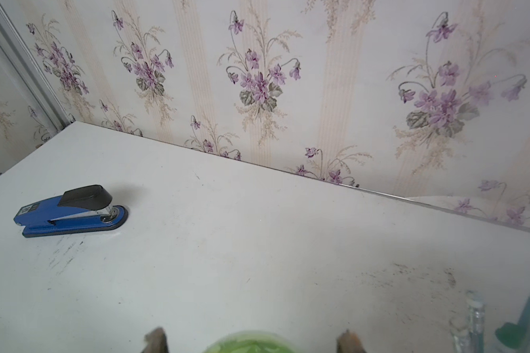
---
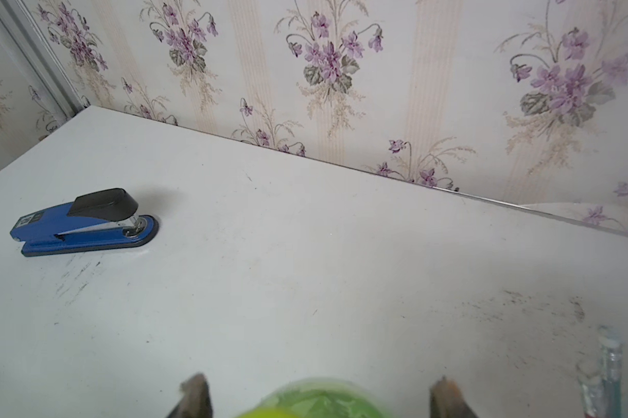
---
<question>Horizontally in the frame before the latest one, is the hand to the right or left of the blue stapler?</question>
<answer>right</answer>
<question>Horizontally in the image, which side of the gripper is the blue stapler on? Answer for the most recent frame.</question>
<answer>left</answer>
